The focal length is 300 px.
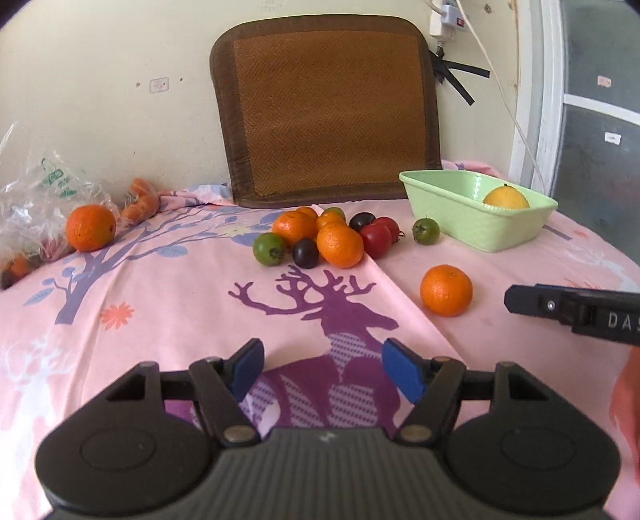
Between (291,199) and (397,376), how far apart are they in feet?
1.16

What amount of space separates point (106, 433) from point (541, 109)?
2.741 ft

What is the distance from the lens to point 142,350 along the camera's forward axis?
0.17m

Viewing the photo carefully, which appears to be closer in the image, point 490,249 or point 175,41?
point 490,249

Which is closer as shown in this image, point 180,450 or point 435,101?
point 180,450

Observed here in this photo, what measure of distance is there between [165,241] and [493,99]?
0.71 meters

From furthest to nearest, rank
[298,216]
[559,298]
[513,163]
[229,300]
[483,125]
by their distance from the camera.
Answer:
[513,163]
[483,125]
[298,216]
[229,300]
[559,298]

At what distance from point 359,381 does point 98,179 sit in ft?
1.79

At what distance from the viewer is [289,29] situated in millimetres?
359

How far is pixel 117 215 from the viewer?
0.34 m

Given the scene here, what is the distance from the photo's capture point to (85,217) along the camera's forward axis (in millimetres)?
279

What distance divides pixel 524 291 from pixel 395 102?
1.445 ft

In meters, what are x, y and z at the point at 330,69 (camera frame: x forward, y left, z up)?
(0.411, -0.006, 0.342)

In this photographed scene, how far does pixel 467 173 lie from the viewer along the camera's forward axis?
0.42m

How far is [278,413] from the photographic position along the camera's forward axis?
0.447 ft

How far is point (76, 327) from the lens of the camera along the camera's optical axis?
0.583 ft

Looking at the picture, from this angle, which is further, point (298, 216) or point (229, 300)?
point (298, 216)

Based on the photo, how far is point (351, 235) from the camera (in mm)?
246

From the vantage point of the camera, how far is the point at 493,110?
1.740 ft

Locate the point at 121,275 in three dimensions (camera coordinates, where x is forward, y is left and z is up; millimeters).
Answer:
(245, 205, 0)

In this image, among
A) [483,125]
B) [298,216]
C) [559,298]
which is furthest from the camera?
[483,125]

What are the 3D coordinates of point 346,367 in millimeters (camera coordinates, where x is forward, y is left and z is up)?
(164, -11, -52)

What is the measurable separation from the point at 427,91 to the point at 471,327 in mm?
476
